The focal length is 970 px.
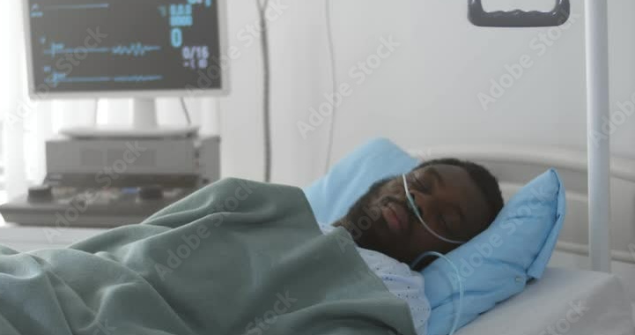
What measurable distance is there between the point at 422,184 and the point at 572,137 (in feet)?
1.71

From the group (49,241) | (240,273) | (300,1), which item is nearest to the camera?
(240,273)

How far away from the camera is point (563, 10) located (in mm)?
1648

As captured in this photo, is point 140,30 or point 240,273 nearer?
point 240,273

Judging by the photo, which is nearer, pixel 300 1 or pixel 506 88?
pixel 506 88

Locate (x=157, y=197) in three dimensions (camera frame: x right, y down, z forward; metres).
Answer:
(-0.38, 0.07, 2.32)

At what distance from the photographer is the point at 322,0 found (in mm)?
2684

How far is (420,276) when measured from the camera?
179cm

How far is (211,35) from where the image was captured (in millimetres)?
2476

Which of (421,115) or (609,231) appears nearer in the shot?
(609,231)

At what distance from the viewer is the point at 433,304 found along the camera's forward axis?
173 centimetres

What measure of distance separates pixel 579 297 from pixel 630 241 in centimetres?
43

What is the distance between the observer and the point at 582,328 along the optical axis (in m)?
1.69

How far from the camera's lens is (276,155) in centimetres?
289

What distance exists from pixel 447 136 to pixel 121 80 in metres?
0.85

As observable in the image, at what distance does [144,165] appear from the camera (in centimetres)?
246

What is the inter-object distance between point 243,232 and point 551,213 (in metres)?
0.58

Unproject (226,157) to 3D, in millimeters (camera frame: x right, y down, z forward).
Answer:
(-283, -32, 3026)

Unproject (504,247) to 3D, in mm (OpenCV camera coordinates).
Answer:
(336, 144, 1762)

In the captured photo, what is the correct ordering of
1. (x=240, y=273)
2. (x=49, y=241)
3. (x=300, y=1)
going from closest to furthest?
(x=240, y=273) < (x=49, y=241) < (x=300, y=1)

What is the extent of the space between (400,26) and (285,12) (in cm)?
42

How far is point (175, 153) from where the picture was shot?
244 centimetres

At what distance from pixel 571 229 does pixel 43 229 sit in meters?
1.20
